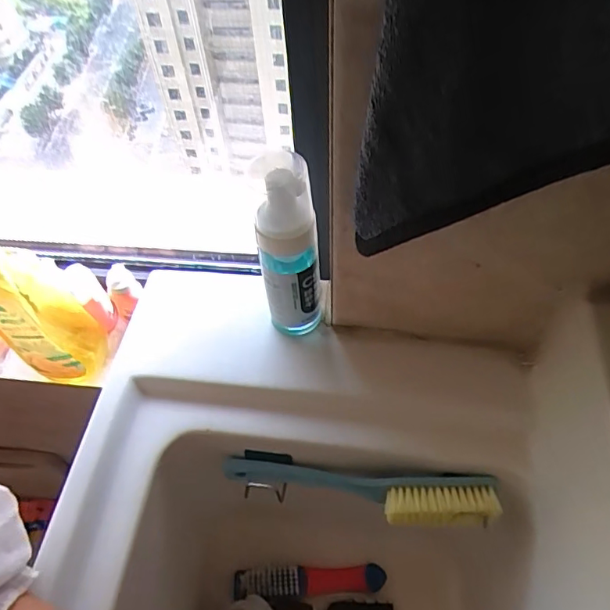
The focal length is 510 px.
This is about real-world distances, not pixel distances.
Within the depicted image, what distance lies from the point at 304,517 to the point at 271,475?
119 mm

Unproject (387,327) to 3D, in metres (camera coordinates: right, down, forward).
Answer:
(0.073, 0.020, 0.451)

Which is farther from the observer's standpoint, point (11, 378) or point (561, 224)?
point (11, 378)

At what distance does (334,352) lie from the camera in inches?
17.69

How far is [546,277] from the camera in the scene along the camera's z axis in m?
0.372

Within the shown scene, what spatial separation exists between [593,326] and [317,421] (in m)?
0.223

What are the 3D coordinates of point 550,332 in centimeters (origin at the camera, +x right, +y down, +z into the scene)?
(19.8, 2.2, 40.9)

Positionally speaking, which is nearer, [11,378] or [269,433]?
[269,433]

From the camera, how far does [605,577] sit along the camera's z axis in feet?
1.092

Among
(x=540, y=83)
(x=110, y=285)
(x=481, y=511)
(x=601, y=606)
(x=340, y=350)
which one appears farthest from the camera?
(x=110, y=285)

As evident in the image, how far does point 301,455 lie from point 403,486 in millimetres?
88

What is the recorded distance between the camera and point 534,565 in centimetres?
39.6

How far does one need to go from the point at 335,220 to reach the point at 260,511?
13.03 inches

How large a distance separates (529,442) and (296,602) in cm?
29.1

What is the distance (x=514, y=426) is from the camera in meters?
0.410

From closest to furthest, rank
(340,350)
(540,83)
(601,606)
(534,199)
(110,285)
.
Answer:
1. (540,83)
2. (534,199)
3. (601,606)
4. (340,350)
5. (110,285)

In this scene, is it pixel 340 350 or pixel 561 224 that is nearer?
pixel 561 224

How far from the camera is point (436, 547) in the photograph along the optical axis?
52.4cm

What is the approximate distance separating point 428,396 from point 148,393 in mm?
242

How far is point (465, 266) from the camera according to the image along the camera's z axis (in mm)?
371

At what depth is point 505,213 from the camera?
31.5cm

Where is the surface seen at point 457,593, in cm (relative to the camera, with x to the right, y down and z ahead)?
(15.3, 28.8, 50.6)

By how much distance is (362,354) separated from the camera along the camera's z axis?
1.474ft
